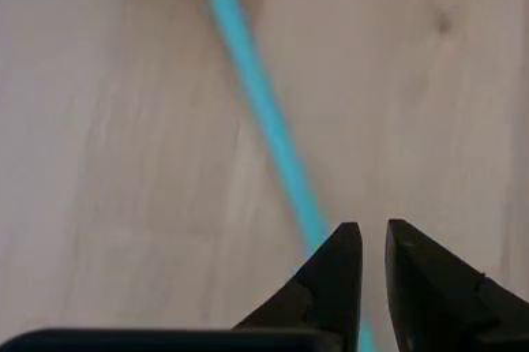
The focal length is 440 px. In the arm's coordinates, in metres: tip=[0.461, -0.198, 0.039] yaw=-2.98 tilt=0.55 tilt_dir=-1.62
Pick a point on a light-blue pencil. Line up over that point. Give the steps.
Light-blue pencil: at (225, 4)
Going straight down, the gripper lands at: (339, 245)
Offset right in the picture: about -0.038 m
Offset up in the picture: about 0.078 m
Picture right, in the arm's axes = (cos(yaw), sin(yaw)) = (cos(-2.98), sin(-2.98)) = (-0.987, -0.161)
Picture up, in the arm's axes = (-sin(yaw), cos(yaw)) = (0.161, -0.987)
Move = offset right * picture right + offset up * picture up = -0.038 * (-0.987, -0.161) + 0.078 * (0.161, -0.987) = (0.050, -0.071) m
Goal = tip + move = (0.461, -0.198) + (0.050, -0.071) = (0.511, -0.269) m
Distance to move = sqrt(0.050^2 + (-0.071)^2) = 0.087 m
Already lined up (within 0.02 m)? 0.087 >= 0.02, so no
